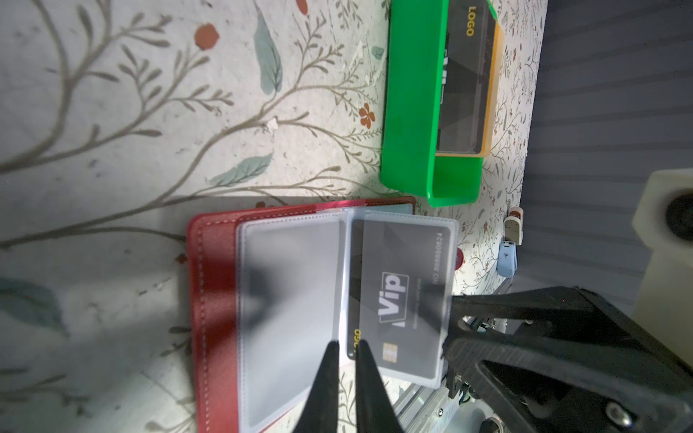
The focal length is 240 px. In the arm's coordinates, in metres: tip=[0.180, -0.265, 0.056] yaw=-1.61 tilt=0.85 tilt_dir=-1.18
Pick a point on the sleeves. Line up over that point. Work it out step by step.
Sleeves: pixel (289, 300)
Where the gripper would land: (291, 321)
Offset right in the picture ~ -0.001 m
Offset up in the picture ~ 0.011 m
Picture right, in the arm's axes = (cos(yaw), sin(yaw)) = (cos(-1.61), sin(-1.61)) = (-0.039, -0.999)
Picture up, in the arm's axes = (-sin(yaw), cos(yaw)) = (0.999, -0.039)
Move = offset right * picture right + offset up * picture up = -0.001 * (-0.039, -0.999) + 0.011 * (0.999, -0.039) = (0.011, 0.001) m
New position = tip + move = (0.180, -0.265) + (0.011, 0.001) = (0.191, -0.264) m
Distance to move = sqrt(0.011**2 + 0.001**2) = 0.011 m
Lined up to begin with (within 0.02 m)? 0.011 < 0.02, so yes
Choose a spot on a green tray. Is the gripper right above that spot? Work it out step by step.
Green tray: pixel (409, 112)
Where the gripper would land: (291, 321)
Offset right in the picture ~ 0.073 m
Offset up in the picture ~ 0.100 m
Picture right, in the arm's axes = (cos(yaw), sin(yaw)) = (cos(-1.61), sin(-1.61)) = (-0.039, -0.999)
Picture up, in the arm's axes = (-sin(yaw), cos(yaw)) = (0.999, -0.039)
Move = offset right * picture right + offset up * picture up = 0.073 * (-0.039, -0.999) + 0.100 * (0.999, -0.039) = (0.097, -0.077) m
New position = tip + move = (0.180, -0.265) + (0.097, -0.077) = (0.277, -0.342) m
Distance to move = sqrt(0.097**2 + (-0.077)**2) = 0.124 m
Lined up (within 0.02 m)? 0.124 >= 0.02, so no
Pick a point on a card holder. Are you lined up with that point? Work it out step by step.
Card holder: pixel (214, 300)
Where the gripper would land: (291, 321)
Offset right in the picture ~ -0.033 m
Offset up in the picture ~ 0.022 m
Picture right, in the arm's axes = (cos(yaw), sin(yaw)) = (cos(-1.61), sin(-1.61)) = (-0.039, -0.999)
Picture up, in the arm's axes = (-sin(yaw), cos(yaw)) = (0.999, -0.039)
Move = offset right * picture right + offset up * picture up = -0.033 * (-0.039, -0.999) + 0.022 * (0.999, -0.039) = (0.023, 0.032) m
New position = tip + move = (0.180, -0.265) + (0.023, 0.032) = (0.203, -0.233) m
Distance to move = sqrt(0.023**2 + 0.032**2) = 0.039 m
Lined up (within 0.02 m)? 0.039 >= 0.02, so no
